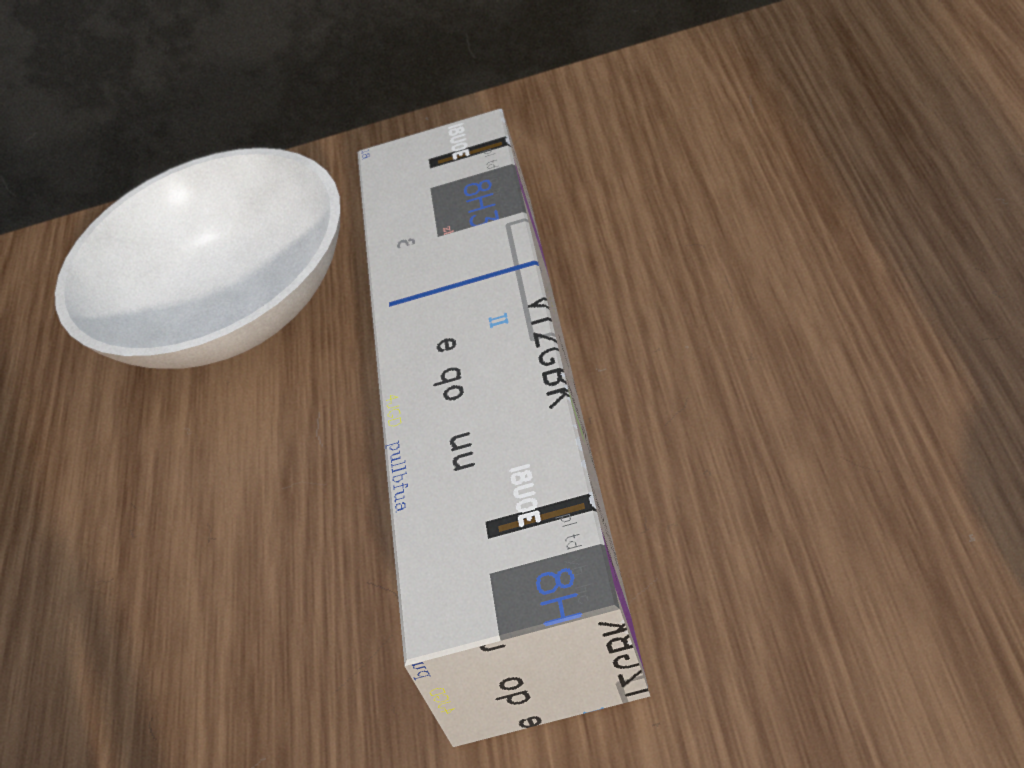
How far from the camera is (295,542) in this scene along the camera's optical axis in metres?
0.341

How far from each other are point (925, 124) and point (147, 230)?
246mm

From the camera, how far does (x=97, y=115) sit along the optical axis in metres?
0.749

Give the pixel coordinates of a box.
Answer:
(486,446)

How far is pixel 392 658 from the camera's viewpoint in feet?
1.015

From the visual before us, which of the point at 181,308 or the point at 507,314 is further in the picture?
the point at 181,308

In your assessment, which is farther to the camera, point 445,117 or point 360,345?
point 445,117

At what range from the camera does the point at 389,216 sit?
0.364 metres

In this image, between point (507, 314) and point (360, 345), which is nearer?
point (507, 314)

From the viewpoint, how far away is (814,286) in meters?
0.356

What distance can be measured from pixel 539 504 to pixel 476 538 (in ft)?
0.050

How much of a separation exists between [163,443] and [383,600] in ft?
0.319

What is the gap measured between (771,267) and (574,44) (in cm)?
42.7

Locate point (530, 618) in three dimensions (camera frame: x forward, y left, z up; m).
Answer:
(0.263, -0.004, -0.047)

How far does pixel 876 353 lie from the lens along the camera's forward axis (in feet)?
1.099

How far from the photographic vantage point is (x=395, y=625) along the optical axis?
316mm

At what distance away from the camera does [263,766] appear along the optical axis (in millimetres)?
298

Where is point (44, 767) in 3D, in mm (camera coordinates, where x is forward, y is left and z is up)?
(313, 112, -92)
